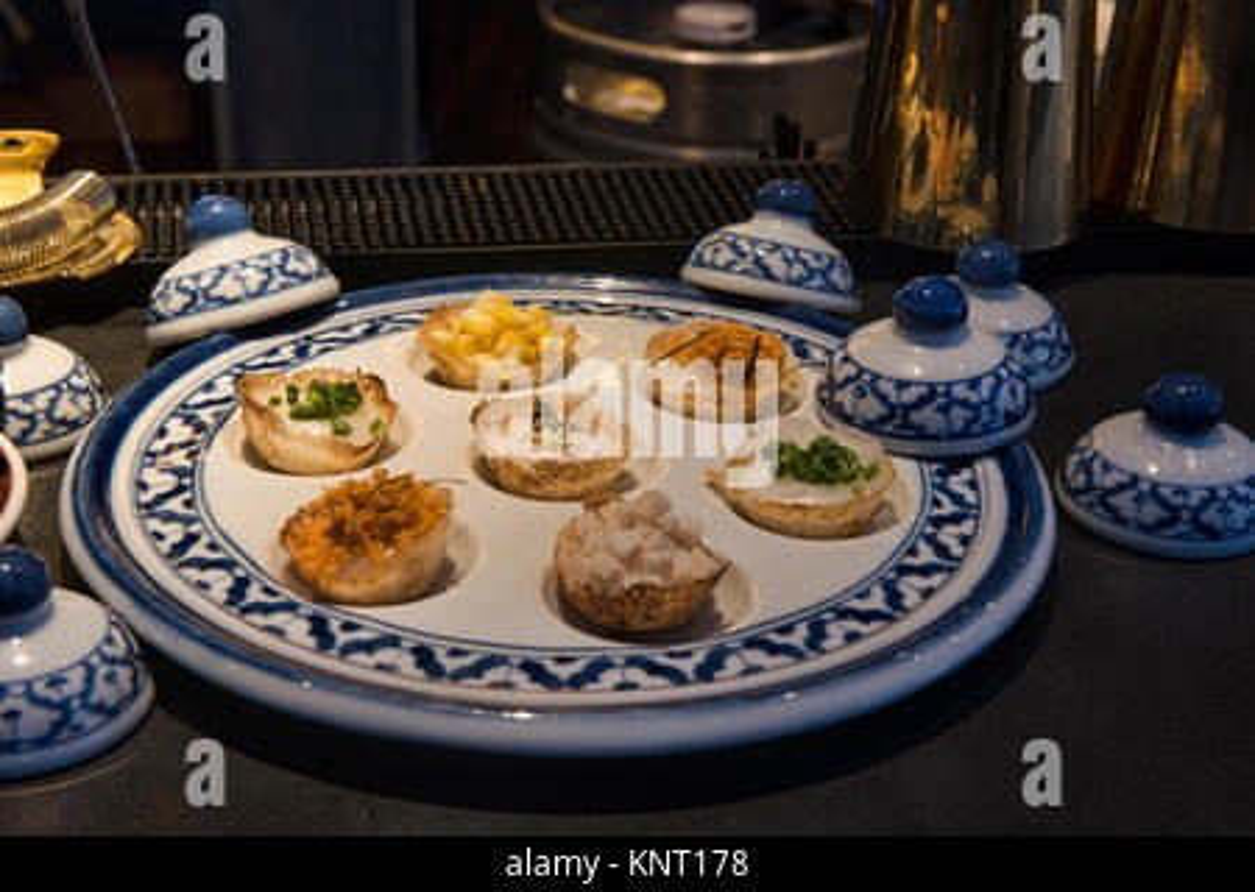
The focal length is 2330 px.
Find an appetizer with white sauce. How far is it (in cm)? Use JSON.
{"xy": [807, 480], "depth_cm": 73.0}
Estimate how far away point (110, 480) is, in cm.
72.1
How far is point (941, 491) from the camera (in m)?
0.74
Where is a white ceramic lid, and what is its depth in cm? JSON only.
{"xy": [927, 377], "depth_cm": 76.0}
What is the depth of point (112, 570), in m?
0.66
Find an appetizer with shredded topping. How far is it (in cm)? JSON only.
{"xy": [372, 539], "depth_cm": 67.5}
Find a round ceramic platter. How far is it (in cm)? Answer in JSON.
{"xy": [497, 570], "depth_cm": 69.4}
